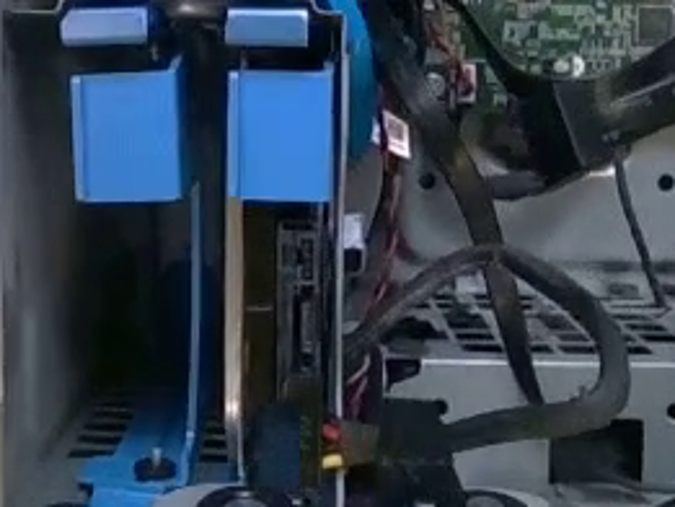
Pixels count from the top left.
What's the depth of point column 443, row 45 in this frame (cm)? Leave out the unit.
33.5
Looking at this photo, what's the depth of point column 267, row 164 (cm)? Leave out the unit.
20.5
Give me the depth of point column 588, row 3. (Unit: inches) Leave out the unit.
13.1
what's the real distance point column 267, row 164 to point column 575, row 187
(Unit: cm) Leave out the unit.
17.9
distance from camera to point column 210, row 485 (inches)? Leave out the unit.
9.3
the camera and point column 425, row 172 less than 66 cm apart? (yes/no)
yes
